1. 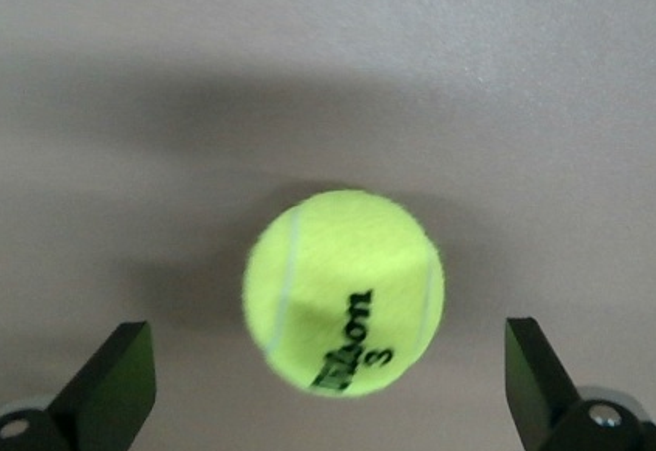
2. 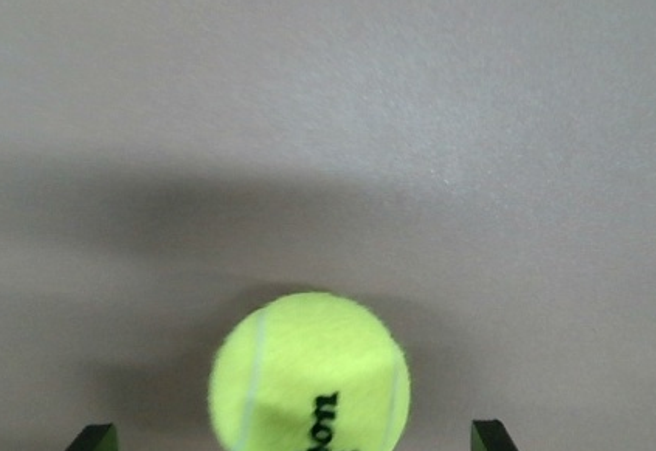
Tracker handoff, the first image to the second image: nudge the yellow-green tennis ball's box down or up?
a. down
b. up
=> a.
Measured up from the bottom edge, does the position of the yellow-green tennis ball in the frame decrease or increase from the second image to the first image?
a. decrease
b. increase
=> b.
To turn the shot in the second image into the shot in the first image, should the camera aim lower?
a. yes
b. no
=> a.
